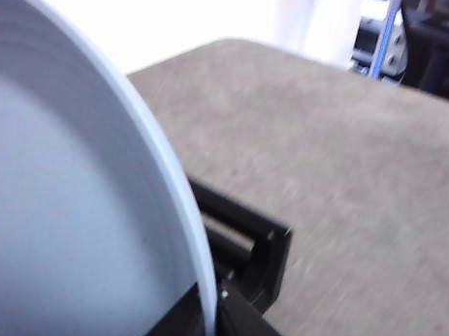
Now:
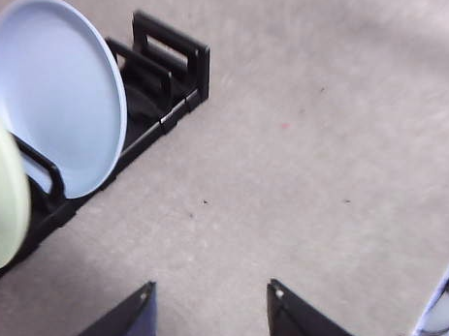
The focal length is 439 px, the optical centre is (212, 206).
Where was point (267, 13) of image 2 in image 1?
[339, 171]
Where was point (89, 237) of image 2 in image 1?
out of view
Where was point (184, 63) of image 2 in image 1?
[247, 249]
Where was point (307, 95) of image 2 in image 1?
[438, 297]
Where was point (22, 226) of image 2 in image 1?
out of view
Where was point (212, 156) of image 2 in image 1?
out of view
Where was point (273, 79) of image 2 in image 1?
[376, 269]
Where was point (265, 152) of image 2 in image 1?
out of view
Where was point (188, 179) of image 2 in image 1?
out of view
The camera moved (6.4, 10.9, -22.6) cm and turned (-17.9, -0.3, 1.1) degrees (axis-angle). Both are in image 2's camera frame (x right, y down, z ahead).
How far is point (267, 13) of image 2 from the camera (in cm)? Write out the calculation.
Match in image 1: (339, 171)
Lens distortion: small
Corrected for the turn = (339, 171) rotated by (17.9, 0.3, -1.1) degrees = (350, 22)
Parallax in x = 350 - 267 = 83 px
Pixels from centre = 350 - 212 = 138 px
Depth = (focal length · move right - pixels from centre · move ahead) / parallax = (439 · 6.4 - 138 · (-22.6)) / 83 = (2809.6 - (-3118.8)) / 83 = 5928.4 / 83 = 71.4 cm
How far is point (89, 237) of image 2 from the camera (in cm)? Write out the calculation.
Match in image 1: out of view, so can't triangulate
Estimated depth ≈ 47.6 cm
